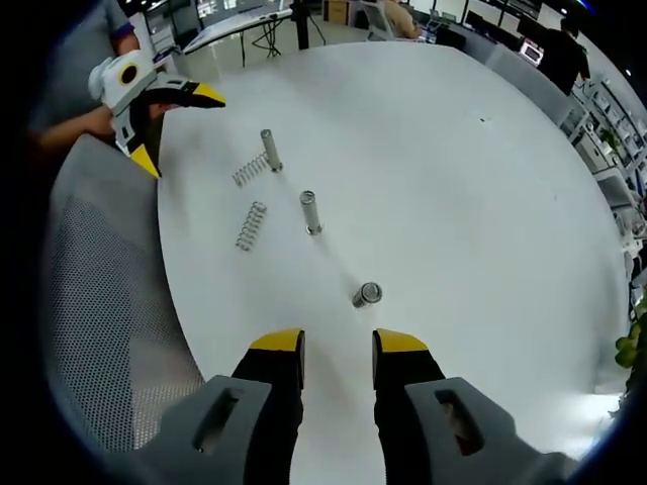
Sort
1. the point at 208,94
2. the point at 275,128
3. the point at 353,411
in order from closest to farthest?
the point at 353,411, the point at 208,94, the point at 275,128

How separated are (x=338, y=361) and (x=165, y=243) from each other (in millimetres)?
243

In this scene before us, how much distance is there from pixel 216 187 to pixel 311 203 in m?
0.157

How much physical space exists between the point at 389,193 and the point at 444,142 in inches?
5.80

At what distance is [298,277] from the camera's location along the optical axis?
0.195 m

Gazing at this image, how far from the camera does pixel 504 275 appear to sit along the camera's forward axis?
7.44 inches

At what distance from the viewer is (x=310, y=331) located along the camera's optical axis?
0.175 m

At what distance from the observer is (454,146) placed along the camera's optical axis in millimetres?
269

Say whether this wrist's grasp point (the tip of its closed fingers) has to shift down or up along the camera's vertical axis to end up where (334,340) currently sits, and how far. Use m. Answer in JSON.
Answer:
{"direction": "down", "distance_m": 0.028}

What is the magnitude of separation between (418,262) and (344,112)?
0.815 ft

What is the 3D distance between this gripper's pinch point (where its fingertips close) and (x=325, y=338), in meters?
0.055

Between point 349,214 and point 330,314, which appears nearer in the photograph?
point 330,314

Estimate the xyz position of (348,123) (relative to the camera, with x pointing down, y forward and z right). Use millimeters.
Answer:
(-167, 282, 24)

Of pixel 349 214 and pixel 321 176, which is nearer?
pixel 349 214

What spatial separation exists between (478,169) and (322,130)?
0.236 meters

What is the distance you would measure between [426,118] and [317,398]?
40.9cm

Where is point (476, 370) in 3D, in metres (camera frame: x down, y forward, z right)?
(0.136, 0.150, 0.148)

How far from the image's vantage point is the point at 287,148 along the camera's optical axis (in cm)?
26.2

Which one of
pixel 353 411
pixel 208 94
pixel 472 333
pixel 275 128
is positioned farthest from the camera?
pixel 275 128

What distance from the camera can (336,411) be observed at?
0.144 meters

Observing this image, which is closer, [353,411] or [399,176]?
[353,411]

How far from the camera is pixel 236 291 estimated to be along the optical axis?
0.622 feet

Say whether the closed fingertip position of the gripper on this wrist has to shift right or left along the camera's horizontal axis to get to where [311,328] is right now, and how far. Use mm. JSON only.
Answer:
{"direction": "left", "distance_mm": 22}

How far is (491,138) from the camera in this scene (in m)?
0.287

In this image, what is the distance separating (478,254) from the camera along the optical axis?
0.201 m

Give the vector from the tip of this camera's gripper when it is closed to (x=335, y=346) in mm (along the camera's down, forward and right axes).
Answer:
(33, 45, -1)

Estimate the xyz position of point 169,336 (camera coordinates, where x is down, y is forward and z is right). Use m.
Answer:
(0.110, 0.167, -0.180)
